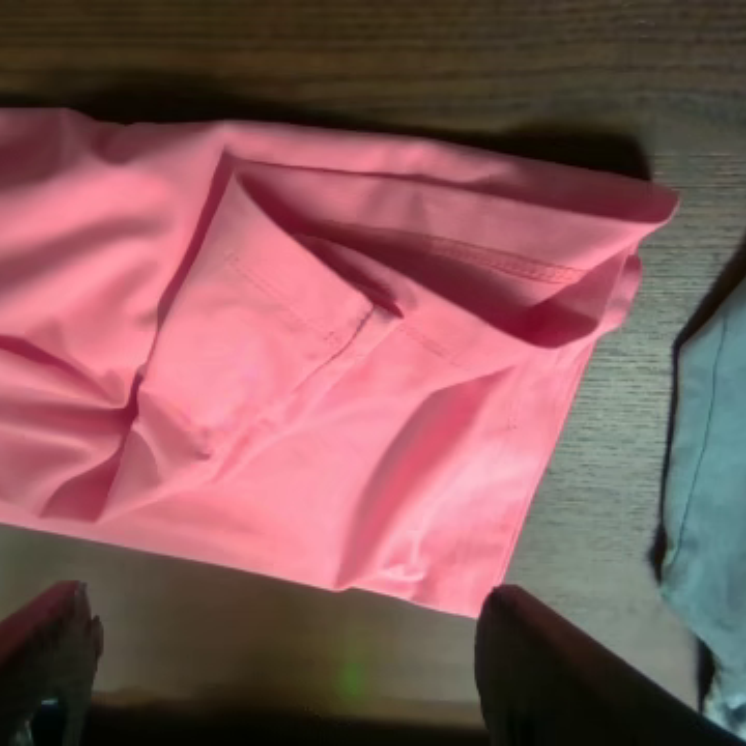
### By how much should the gripper move forward to bring its tips level with the pink fabric seen at x=204, y=342? Tell me briefly.
11.8 cm more.

### Looking at the image, does the pink fabric seen at x=204, y=342 sit to the right of the end effector? Reply YES or NO.
NO

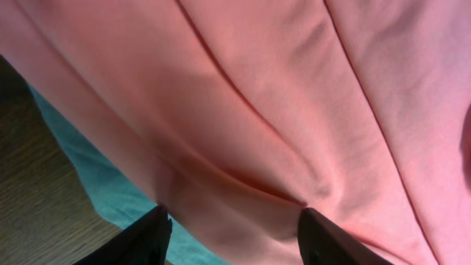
### By how much should the gripper move forward to bring its tips level with the pink fabric seen at x=267, y=107? Tell me briefly.
4.1 cm more.

### Looking at the image, does the pink fabric seen at x=267, y=107 sit to the right of the end effector? Reply YES or NO.
YES

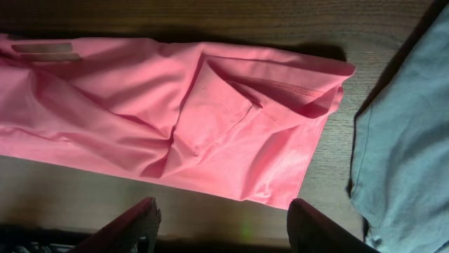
### By how much should the gripper move forward to bring its tips level with the pink fabric seen at x=191, y=116? Tell me briefly.
11.9 cm more.

### Looking at the image, does the pink fabric seen at x=191, y=116 sit to the right of the end effector? Reply YES or NO.
NO

